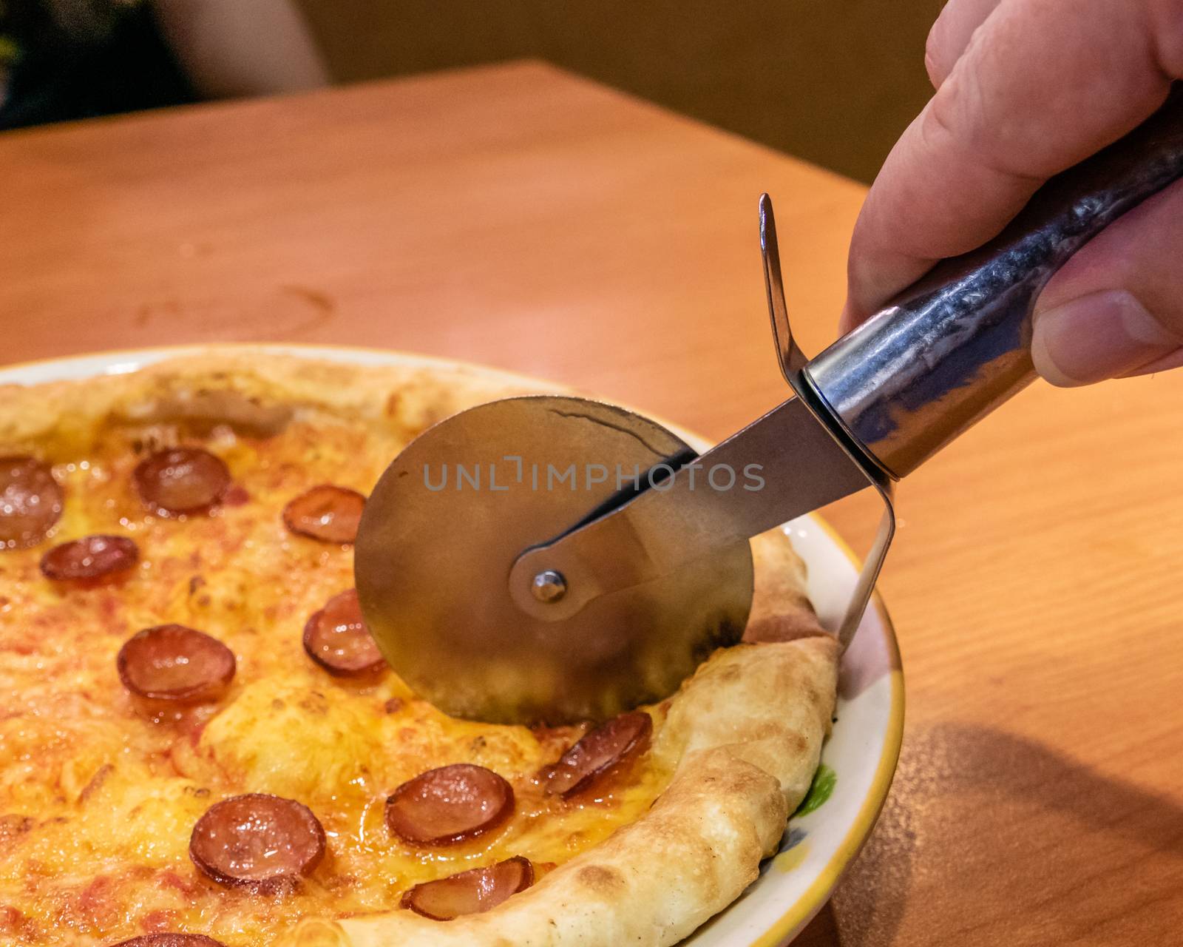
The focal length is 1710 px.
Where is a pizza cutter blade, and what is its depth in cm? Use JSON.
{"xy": [483, 538], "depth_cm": 30.1}
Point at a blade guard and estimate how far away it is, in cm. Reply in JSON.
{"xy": [820, 411], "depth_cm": 25.9}
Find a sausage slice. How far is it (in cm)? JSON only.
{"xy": [257, 842], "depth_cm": 28.0}
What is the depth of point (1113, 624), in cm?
35.1
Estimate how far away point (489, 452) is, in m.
0.299
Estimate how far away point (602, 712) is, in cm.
31.1
